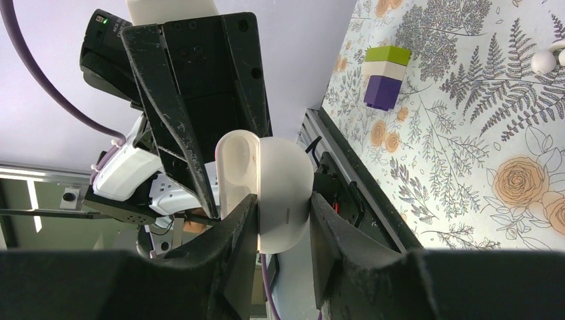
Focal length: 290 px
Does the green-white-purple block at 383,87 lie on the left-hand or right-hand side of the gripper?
right
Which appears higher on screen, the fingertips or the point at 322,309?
the fingertips
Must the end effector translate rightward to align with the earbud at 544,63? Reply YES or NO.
YES
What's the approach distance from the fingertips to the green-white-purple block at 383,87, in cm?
approximately 24.4 cm
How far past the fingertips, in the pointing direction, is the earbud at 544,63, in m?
approximately 0.108 m
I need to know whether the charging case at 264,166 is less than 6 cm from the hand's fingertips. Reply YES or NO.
YES
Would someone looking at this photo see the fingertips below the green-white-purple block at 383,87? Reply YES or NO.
YES
